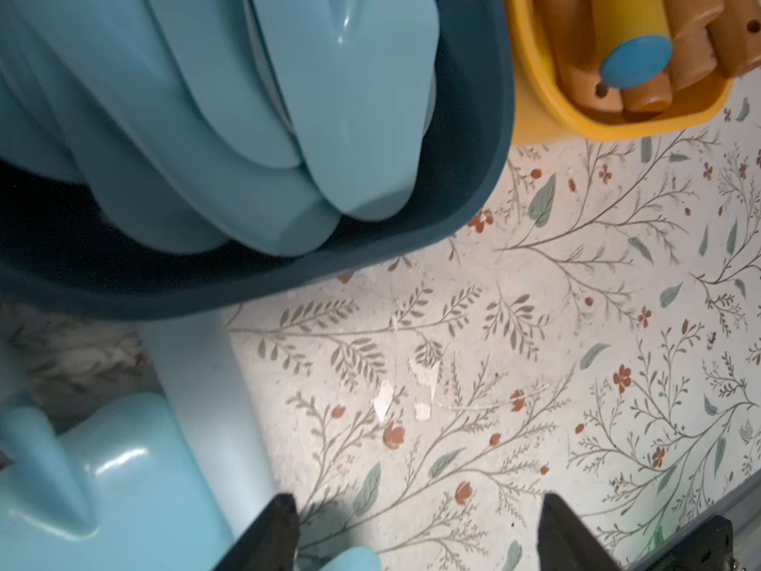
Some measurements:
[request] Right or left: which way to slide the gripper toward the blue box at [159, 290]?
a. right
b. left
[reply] b
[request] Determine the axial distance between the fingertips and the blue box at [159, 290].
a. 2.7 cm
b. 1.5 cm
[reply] a
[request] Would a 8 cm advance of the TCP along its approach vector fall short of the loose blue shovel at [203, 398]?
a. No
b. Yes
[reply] a
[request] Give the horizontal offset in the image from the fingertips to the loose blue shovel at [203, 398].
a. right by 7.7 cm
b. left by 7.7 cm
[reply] b
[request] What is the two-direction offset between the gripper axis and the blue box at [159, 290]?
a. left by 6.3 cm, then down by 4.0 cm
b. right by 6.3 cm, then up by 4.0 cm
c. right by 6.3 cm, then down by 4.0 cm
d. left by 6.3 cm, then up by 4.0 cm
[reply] d
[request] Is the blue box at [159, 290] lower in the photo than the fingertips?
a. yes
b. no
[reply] b
